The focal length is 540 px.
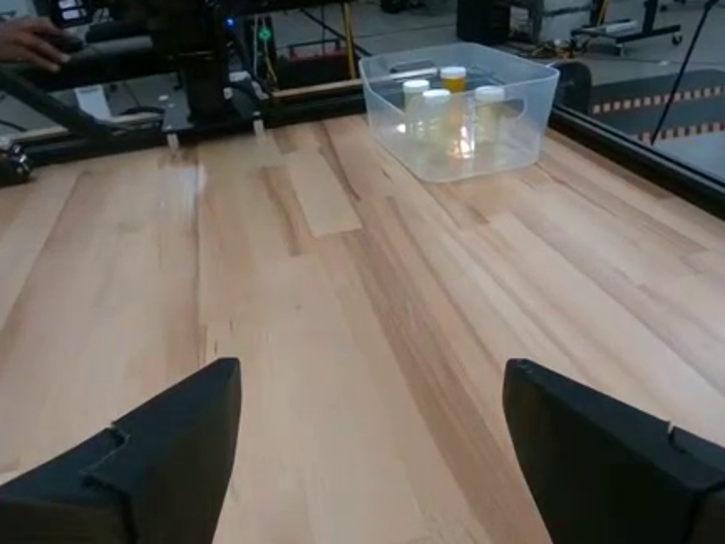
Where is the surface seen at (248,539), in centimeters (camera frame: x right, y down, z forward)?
(-4.6, 10.7, 21.2)

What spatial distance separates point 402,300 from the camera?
0.348 m

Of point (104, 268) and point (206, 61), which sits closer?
point (104, 268)

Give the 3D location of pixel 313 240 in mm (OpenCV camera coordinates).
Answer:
(-38, -25, 424)

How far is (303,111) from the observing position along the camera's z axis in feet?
2.260

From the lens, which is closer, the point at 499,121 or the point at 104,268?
the point at 104,268

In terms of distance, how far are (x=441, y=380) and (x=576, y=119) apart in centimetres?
40.6

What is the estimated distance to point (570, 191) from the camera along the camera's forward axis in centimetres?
47.1

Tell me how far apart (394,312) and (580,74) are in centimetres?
47.3

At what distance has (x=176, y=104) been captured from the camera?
0.715 metres

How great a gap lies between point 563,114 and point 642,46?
3.966 metres

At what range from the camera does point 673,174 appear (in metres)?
0.462

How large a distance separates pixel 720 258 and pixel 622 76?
351.1cm

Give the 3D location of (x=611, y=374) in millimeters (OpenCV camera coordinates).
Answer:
(127, 52, 284)

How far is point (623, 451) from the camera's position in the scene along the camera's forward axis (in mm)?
72

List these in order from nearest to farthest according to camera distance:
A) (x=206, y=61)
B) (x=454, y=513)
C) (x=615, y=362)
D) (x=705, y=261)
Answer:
1. (x=454, y=513)
2. (x=615, y=362)
3. (x=705, y=261)
4. (x=206, y=61)

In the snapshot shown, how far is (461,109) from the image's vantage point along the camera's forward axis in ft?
1.570

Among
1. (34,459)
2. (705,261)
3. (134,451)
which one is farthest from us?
(705,261)

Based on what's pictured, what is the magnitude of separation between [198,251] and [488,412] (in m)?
0.261

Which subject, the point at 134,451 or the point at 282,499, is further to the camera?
the point at 282,499

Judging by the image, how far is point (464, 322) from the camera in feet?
1.070

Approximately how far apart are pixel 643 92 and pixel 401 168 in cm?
308.9

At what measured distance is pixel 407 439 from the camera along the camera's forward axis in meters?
0.254
